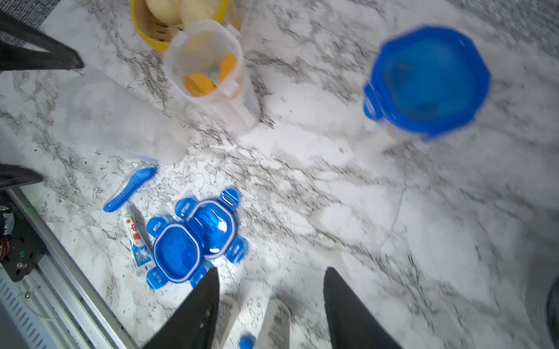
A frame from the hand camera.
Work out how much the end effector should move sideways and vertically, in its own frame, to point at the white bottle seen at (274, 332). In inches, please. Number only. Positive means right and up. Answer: 0.1, -6.2
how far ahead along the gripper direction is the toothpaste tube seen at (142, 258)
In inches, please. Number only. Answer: 6.0
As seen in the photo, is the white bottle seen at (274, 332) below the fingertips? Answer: yes
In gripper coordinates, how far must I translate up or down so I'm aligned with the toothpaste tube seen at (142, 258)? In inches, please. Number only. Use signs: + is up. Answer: -6.6
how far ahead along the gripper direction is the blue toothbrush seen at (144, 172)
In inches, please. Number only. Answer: 8.9
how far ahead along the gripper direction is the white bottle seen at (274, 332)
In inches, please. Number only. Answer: 2.2
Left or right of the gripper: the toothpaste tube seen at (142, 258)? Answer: left
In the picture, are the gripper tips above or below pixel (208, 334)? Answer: above
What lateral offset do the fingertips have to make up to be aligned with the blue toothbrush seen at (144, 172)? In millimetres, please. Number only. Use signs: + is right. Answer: -217
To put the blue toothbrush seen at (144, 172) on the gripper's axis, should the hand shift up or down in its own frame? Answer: down
